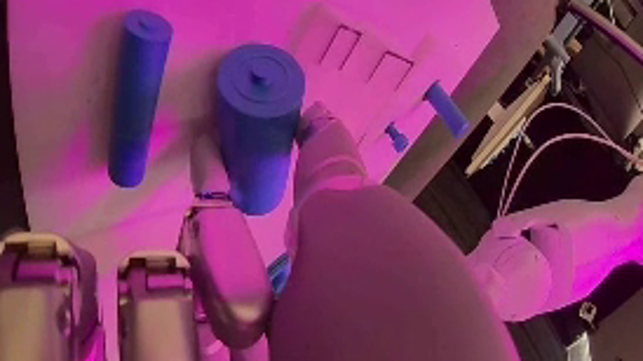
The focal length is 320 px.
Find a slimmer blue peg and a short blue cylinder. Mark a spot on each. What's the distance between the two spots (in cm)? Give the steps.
Slimmer blue peg: pixel (137, 92), depth ≈ 8.2 cm
Short blue cylinder: pixel (261, 123), depth ≈ 10.5 cm
Difference across the image ≈ 3.5 cm
Depth difference = 10.5 - 8.2 = 2.3 cm
Distance = sqrt(difference across the image^2 + depth difference^2) = sqrt(3.5^2 + 2.3^2) = 4.2 cm
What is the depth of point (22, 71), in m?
0.07
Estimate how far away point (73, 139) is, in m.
0.09
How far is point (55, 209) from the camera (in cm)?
10.6
